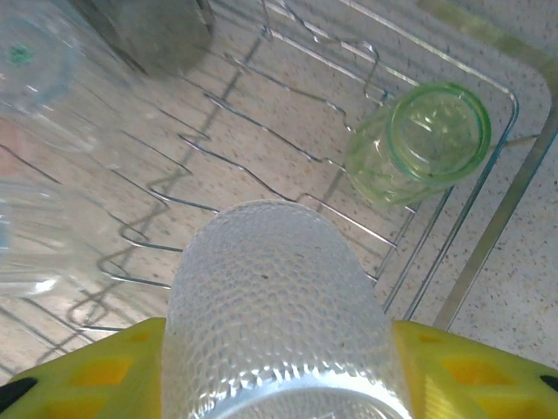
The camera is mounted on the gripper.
> Check whether the distance from the camera to pixel (350, 136) exceeds 47 centimeters.
A. No
B. Yes
A
> How far does the camera sit from pixel (104, 98)?
A. 4.3 centimeters
B. 20.5 centimeters
C. 9.4 centimeters
D. 2.0 centimeters
B
> Okay, pixel (216, 322) versus pixel (146, 284): which one's closer to the camera?
A. pixel (146, 284)
B. pixel (216, 322)
B
